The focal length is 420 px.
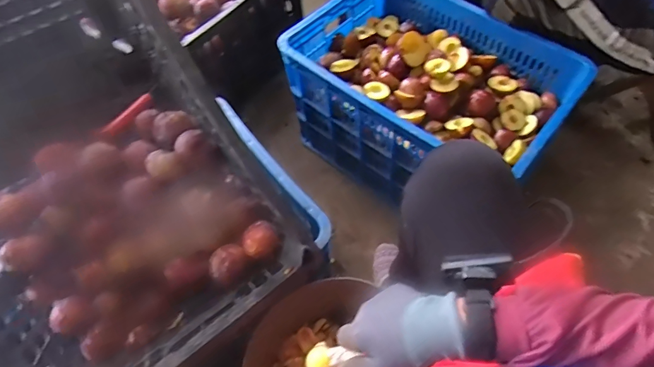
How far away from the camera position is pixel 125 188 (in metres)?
0.61

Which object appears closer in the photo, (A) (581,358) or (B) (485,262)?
(A) (581,358)

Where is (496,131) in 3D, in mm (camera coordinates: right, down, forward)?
(344, -105, 824)

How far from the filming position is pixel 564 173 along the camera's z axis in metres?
1.25

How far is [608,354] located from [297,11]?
45.64 inches

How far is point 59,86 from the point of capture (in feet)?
2.35

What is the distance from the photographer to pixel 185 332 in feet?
1.91

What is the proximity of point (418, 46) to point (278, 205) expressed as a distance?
442 mm

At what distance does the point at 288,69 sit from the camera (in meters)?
0.91

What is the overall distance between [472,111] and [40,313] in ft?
2.56

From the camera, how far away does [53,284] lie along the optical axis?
61.7 centimetres

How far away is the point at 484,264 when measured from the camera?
0.40 m

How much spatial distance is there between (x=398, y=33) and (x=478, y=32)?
18.6cm

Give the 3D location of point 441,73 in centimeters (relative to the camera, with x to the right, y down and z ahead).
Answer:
(23.0, -21.9, 82.2)

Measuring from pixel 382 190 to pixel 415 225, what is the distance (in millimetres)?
441

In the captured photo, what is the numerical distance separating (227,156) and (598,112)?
1.01 metres

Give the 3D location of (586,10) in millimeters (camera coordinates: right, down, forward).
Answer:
(484, -323, 745)

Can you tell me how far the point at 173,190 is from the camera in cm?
62.7

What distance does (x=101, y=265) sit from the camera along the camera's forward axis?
638 mm

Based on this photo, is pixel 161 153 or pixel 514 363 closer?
pixel 514 363

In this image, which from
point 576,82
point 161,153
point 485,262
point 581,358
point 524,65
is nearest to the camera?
point 581,358

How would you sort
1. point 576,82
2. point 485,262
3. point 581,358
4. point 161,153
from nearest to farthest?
point 581,358 < point 485,262 < point 161,153 < point 576,82

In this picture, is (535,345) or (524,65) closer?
(535,345)
